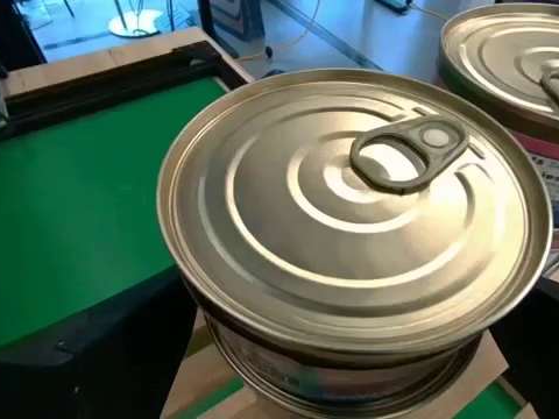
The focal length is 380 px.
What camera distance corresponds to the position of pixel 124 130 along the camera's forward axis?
52.5 centimetres

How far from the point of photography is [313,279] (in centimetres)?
7.1

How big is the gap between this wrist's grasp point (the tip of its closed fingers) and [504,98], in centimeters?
7.3

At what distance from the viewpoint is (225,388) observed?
0.478 ft

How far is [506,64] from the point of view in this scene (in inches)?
4.85

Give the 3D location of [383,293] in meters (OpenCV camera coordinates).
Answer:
(0.019, 0.016, 0.068)

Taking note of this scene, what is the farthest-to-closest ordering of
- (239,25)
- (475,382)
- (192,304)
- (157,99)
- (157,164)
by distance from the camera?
(239,25) → (157,99) → (157,164) → (475,382) → (192,304)

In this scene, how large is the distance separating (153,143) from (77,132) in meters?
0.114

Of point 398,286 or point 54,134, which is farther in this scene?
point 54,134

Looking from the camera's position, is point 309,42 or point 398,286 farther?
point 309,42

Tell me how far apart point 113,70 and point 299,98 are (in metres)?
0.601

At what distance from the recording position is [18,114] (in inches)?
20.78

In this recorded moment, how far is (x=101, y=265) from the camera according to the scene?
0.381 meters

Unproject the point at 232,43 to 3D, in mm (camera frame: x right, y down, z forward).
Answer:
(-312, -1111, 2542)

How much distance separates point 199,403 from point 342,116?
119mm

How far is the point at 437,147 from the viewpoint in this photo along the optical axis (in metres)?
0.084

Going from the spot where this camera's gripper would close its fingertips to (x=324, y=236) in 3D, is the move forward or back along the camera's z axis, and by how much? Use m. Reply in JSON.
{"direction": "back", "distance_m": 0.032}

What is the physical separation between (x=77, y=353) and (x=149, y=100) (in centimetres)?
56.4

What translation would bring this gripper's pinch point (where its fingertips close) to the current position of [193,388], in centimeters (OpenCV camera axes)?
(-5.0, 4.8, 3.5)

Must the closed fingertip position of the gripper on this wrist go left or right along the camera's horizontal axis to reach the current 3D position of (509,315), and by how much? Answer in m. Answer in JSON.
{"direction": "right", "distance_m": 0.038}

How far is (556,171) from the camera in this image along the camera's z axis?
10.9 centimetres

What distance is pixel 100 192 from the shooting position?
17.69 inches

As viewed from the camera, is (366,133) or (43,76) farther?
(43,76)

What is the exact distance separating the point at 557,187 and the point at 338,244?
8.6 centimetres

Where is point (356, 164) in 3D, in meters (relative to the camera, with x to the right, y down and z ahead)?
(0.017, -0.010, 0.083)

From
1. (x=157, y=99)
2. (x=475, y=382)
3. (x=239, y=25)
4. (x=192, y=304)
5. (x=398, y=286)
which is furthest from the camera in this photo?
(x=239, y=25)
